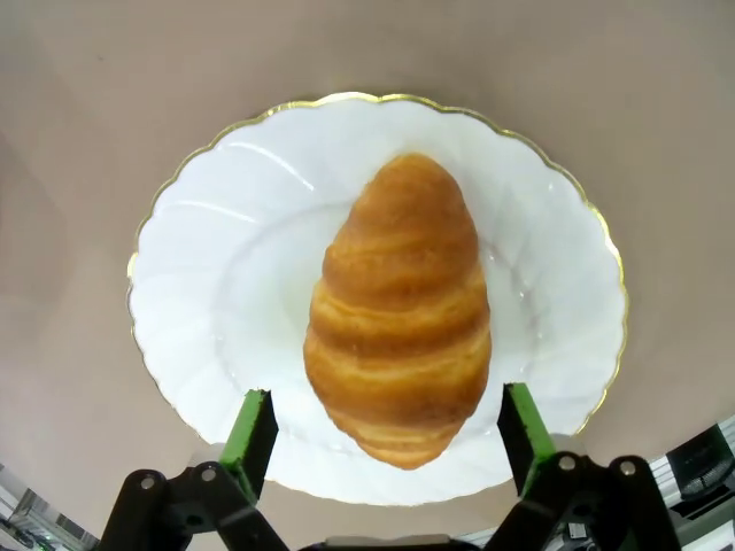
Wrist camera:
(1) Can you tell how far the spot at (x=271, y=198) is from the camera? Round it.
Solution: About 0.14 meters
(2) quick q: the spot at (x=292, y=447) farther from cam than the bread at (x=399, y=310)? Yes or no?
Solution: Yes
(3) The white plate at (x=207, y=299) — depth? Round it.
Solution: About 0.17 meters
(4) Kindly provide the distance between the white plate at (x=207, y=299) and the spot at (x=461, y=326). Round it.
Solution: About 0.11 meters
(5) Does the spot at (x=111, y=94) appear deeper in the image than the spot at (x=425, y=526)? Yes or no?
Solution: No
